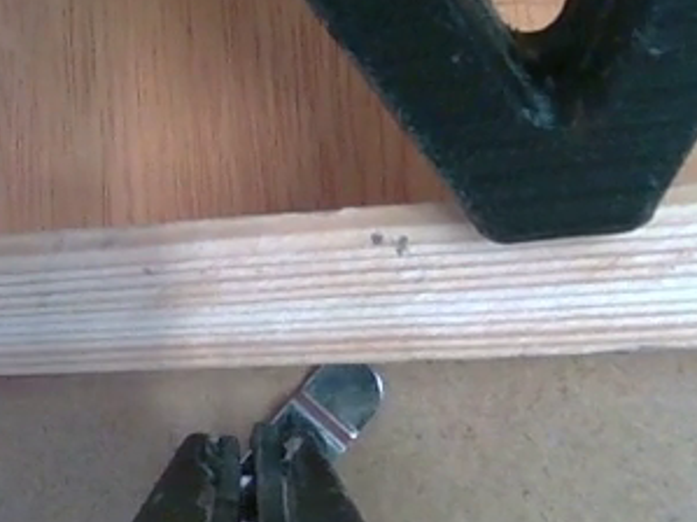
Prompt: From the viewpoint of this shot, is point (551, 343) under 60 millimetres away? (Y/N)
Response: N

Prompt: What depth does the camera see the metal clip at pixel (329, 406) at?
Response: 102 millimetres

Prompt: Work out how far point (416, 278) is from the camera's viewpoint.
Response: 91 millimetres

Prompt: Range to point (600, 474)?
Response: 100 millimetres

